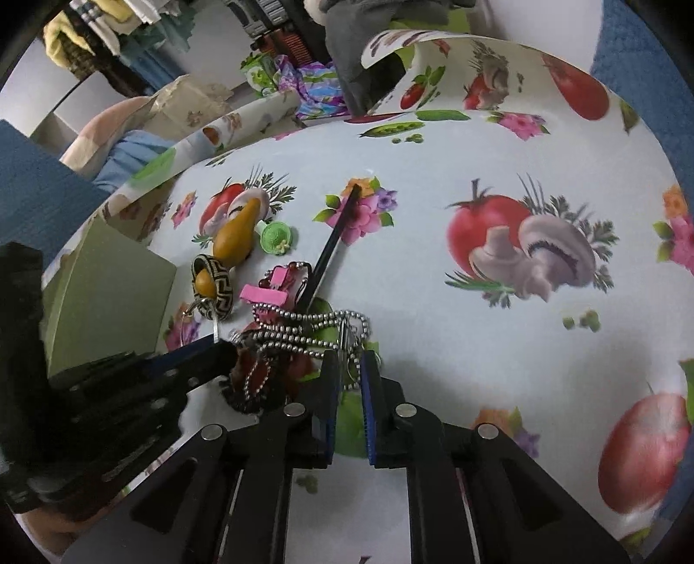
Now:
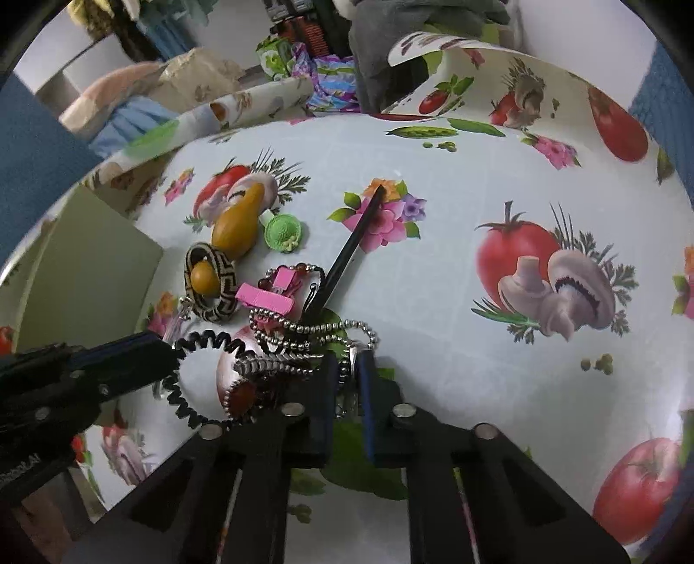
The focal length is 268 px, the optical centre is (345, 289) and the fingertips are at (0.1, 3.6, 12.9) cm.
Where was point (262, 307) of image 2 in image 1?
[262, 302]
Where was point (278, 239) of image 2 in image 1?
[272, 244]
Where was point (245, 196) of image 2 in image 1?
[242, 211]
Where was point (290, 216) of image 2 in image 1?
[280, 223]
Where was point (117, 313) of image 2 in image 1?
[139, 329]
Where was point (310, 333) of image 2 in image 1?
[303, 320]
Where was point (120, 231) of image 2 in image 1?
[135, 256]
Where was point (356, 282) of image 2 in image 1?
[341, 272]
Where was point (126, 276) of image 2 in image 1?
[145, 294]
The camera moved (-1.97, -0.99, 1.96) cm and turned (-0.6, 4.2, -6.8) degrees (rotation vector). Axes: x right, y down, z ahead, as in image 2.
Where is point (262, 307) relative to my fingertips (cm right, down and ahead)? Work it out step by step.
Match in image 1: (262, 302)
Lens distortion: small
Corrected for the turn = (262, 302) rotated by (0.6, -4.2, 6.8) degrees = (239, 288)
Disparity in x = 239 - 262 = -23 px
Pixels from centre = 239 - 345 = -106 px
Depth = (focal length × move right - pixels from centre × move ahead) / disparity = (268 × (-1.97) - (-106) × 1.96) / (-23) = (-527.96 - (-207.76)) / (-23) = -320.2 / (-23) = 13.9 cm
Right of the camera = (x - centre x) × depth / focal length = (262 - 345) × 13.9 / 268 = -4.3 cm
Down from the camera = (y - centre y) × depth / focal length = (307 - 289) × 13.9 / 268 = 0.9 cm
From the fingertips = (right, down, depth) - fingertips = (-4.3, 0.9, 13.9) - (0.1, 3.6, 12.9) = (-4.4, -2.7, 1.0) cm
Between the fingers? no
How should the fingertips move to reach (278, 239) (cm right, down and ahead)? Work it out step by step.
Match in image 1: (272, 244)
Lens distortion: small
Corrected for the turn = (272, 244) rotated by (0.6, -4.2, 6.8) degrees = (257, 230)
Disparity in x = 257 - 278 = -21 px
Pixels from centre = 257 - 345 = -88 px
Depth = (focal length × move right - pixels from centre × move ahead) / disparity = (268 × (-1.97) - (-88) × 1.96) / (-21) = (-527.96 - (-172.48)) / (-21) = -355.48 / (-21) = 16.9 cm
Right of the camera ≈ -4.4 cm
Down from the camera ≈ -3.3 cm
From the fingertips = (right, down, depth) - fingertips = (-4.4, -3.3, 16.9) - (0.1, 3.6, 12.9) = (-4.5, -6.9, 4.0) cm
Between the fingers? no
